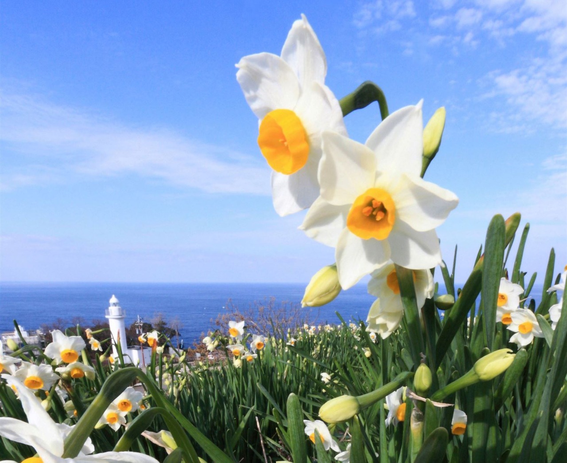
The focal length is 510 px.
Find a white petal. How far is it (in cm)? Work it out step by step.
Location: (399, 142)
Opposite edges: (391, 176), (408, 106)
Size in pixels = sqrt((408 - 391)^2 + (176 - 106)^2) = 72 px
Actual size ≈ 1.4 cm
Distance from the camera = focal length * actual size / size in pixels = 510 * 1.4 / 72 = 9.9 cm
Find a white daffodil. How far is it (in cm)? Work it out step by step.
Location: (291, 113)
Opposite edges: (293, 25), (296, 210)
Size in pixels = sqrt((296 - 293)^2 + (210 - 25)^2) = 185 px
Actual size ≈ 3.7 cm
Distance from the camera = focal length * actual size / size in pixels = 510 * 3.7 / 185 = 10.2 cm
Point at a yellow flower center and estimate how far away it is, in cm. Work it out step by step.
Location: (283, 141)
Opposite edges: (275, 109), (292, 173)
Size in pixels = sqrt((292 - 275)^2 + (173 - 109)^2) = 66 px
Actual size ≈ 1.3 cm
Distance from the camera = focal length * actual size / size in pixels = 510 * 1.3 / 66 = 10.0 cm
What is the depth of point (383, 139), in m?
0.098
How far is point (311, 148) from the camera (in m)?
0.102
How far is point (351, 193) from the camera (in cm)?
10.0
